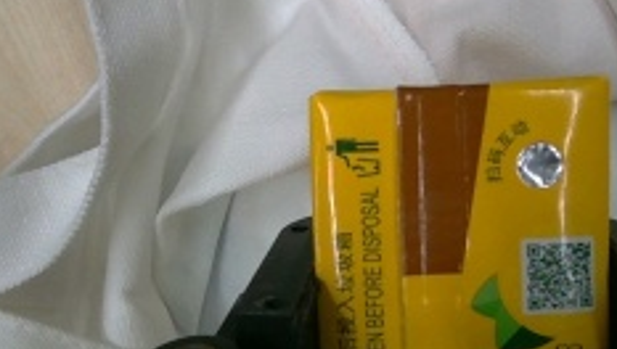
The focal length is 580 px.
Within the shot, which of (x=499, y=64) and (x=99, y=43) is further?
(x=499, y=64)

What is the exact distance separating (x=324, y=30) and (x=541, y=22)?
0.060m

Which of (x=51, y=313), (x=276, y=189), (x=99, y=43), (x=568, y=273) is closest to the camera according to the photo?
(x=568, y=273)

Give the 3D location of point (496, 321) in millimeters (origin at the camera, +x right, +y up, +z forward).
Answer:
(21, -17, 62)

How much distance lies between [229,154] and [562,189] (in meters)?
0.097

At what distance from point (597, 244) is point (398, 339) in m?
0.026

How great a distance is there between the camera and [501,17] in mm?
149

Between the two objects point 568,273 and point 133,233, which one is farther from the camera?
point 133,233

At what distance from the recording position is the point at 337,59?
0.495ft

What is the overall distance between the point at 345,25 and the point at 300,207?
52 millimetres

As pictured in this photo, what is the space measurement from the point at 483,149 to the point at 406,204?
1.1cm

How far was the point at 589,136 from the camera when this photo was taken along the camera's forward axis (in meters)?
0.062

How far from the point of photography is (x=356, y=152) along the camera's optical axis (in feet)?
0.213

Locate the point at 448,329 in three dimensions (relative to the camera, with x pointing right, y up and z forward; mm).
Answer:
(16, -18, 63)

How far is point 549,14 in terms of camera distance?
0.157m

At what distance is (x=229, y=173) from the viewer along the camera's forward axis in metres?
0.145

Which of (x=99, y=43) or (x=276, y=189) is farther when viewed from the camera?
(x=276, y=189)

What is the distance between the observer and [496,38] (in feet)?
0.488

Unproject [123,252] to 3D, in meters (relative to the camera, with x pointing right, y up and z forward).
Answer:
(-0.045, -0.020, 0.149)

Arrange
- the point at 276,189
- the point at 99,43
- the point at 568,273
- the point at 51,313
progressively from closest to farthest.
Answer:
1. the point at 568,273
2. the point at 99,43
3. the point at 51,313
4. the point at 276,189

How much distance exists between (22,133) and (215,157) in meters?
0.076

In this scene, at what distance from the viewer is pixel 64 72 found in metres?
0.190

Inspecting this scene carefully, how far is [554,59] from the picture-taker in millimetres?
156
